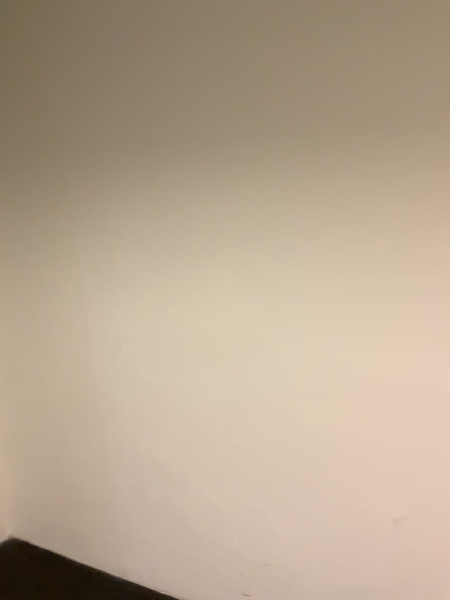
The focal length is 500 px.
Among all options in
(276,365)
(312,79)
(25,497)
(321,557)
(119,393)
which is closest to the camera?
(312,79)

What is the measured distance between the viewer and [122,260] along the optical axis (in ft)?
4.75

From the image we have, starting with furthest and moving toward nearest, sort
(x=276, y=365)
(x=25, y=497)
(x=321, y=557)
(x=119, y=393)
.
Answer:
(x=25, y=497), (x=119, y=393), (x=321, y=557), (x=276, y=365)

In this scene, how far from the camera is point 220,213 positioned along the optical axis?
1.27 meters

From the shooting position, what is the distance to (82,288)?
1543mm

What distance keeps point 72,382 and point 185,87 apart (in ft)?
3.33

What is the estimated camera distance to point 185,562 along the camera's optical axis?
1.67 meters

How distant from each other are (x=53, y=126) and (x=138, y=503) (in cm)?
123

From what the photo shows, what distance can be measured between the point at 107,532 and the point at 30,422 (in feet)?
1.60

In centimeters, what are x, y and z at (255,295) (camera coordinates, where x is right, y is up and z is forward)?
(8, 0, 129)

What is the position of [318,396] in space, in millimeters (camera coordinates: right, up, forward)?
(245, -266, 1297)

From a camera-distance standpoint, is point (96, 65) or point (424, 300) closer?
point (424, 300)

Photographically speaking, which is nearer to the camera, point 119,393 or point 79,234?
point 79,234

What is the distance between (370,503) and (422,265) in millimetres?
656

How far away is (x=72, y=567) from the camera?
6.30ft

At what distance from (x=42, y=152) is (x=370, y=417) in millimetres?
1165

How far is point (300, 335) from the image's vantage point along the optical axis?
50.0 inches

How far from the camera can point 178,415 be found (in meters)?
1.52

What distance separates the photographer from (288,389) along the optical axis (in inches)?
52.3

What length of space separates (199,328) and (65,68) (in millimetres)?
787

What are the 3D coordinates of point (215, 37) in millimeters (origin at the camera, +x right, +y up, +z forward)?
(-19, 591, 1157)

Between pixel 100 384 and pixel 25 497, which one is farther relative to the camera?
pixel 25 497

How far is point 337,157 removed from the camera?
3.63 ft
